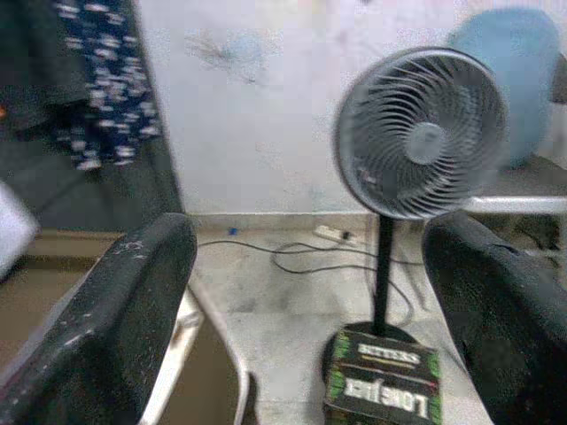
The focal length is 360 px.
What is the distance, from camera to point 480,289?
7.3 centimetres

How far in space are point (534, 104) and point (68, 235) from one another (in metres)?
1.182

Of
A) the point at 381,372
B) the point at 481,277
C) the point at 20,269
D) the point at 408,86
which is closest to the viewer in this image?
the point at 481,277

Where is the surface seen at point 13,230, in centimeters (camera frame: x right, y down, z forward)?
(-22.0, 1.5, 28.7)

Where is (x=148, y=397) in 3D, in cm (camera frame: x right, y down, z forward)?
(-2.8, 3.8, 7.2)

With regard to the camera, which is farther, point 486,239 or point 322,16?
point 322,16

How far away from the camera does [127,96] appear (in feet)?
3.152

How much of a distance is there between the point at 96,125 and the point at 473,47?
1019 mm

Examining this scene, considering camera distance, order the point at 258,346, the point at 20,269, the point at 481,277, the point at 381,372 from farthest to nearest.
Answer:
the point at 258,346, the point at 381,372, the point at 20,269, the point at 481,277

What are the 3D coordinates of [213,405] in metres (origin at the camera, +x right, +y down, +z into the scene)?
(-0.063, 0.166, 0.308)

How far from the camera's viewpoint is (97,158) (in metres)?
0.857

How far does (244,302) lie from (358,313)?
35.4cm

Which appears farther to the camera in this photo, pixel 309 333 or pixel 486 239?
pixel 309 333

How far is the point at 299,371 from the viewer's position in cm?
93.3

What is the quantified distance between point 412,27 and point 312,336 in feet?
3.214

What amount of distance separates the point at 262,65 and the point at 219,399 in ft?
3.561

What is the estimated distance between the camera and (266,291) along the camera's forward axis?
1175 millimetres

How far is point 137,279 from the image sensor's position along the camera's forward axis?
0.066 meters

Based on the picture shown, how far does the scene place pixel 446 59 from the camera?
497 mm

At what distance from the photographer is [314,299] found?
3.707ft

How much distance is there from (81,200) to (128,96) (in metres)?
0.306

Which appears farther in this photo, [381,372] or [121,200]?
[121,200]

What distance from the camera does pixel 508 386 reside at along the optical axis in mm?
65
